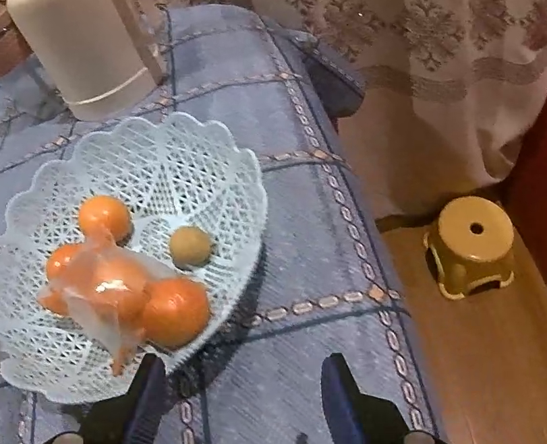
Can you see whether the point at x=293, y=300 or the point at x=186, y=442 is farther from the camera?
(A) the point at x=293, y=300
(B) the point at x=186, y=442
A
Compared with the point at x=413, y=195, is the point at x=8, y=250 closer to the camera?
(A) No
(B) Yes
B
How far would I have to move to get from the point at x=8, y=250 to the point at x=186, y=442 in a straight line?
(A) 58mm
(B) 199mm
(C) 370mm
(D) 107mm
B
